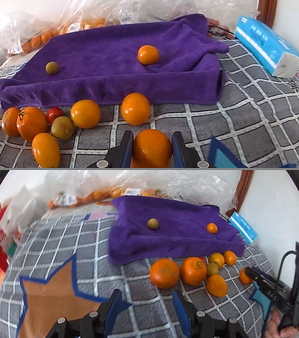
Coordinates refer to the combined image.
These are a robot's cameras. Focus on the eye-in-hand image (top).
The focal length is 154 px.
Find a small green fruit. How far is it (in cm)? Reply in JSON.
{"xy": [52, 68], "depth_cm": 23.1}
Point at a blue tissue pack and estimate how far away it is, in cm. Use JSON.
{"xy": [267, 46], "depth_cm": 21.1}
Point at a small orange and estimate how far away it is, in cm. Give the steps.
Position in the image: (148, 54)
Edges: (137, 55), (159, 55)
Size in pixels = 159 - 137 = 22 px
True size ≈ 3.5 cm
Distance from the camera = focal length * true size / size in pixels = 154 * 3.5 / 22 = 24.5 cm
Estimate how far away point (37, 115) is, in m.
0.14
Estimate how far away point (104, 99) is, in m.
0.18
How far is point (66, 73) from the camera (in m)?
0.24
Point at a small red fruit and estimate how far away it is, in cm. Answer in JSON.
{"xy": [55, 113], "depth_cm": 15.4}
